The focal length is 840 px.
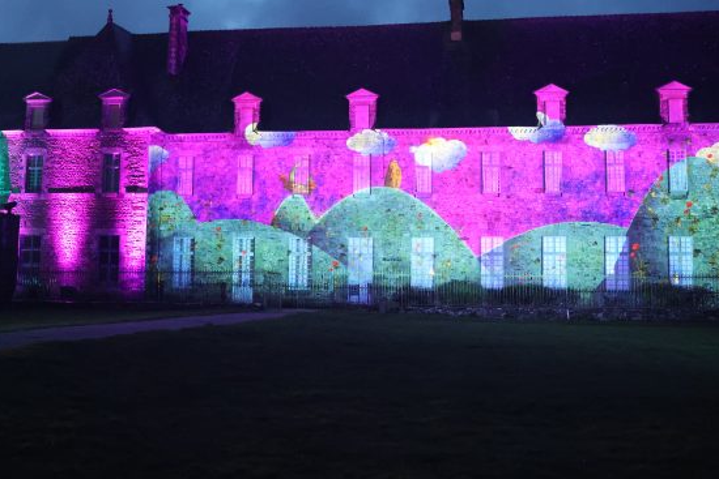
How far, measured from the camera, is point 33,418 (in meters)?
8.47

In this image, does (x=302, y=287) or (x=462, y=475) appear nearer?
(x=462, y=475)

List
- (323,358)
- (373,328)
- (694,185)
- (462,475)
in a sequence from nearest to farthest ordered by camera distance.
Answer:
(462,475) → (323,358) → (373,328) → (694,185)

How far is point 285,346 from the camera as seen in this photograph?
1537 cm

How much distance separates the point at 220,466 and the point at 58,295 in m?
29.9

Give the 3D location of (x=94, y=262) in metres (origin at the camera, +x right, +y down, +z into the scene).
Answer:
(-11.39, 1.01, 35.97)

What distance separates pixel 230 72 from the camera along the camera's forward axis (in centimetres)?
3840

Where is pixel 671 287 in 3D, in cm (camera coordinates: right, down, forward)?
(1188, 181, 3294)

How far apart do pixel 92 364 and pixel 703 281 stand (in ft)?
90.0

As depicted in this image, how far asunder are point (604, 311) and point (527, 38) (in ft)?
46.0

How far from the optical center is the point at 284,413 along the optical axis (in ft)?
31.3

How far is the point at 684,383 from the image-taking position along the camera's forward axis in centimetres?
1249

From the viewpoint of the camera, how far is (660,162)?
3381 cm

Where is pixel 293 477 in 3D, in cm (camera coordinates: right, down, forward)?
(-55, 194, 705)

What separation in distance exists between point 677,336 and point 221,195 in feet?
66.8

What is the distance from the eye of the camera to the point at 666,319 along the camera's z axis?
2978 cm

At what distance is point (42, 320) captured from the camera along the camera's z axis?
21.7 meters

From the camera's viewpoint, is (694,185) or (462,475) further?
(694,185)

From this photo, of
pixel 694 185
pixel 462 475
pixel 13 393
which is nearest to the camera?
pixel 462 475

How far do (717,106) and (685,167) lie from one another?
9.38ft

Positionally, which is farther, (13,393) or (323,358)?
(323,358)

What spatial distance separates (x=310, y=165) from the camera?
35836 mm

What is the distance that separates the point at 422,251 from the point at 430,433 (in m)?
26.6
